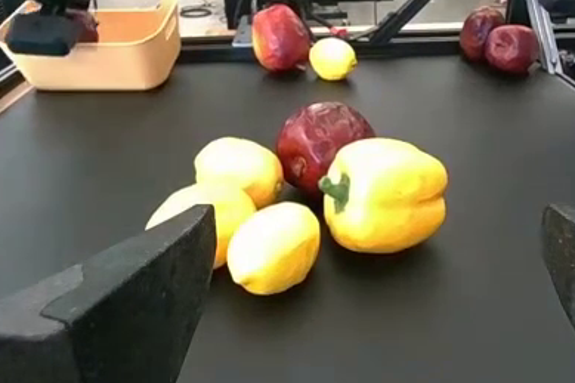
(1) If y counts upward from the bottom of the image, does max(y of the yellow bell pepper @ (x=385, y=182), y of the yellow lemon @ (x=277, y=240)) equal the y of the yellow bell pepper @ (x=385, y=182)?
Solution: Yes.
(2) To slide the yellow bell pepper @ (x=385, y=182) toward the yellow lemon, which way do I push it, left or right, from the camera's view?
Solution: Left.
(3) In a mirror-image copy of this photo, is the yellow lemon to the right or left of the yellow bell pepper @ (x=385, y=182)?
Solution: Right.
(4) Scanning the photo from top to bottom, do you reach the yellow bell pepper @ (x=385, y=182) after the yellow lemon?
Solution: No.
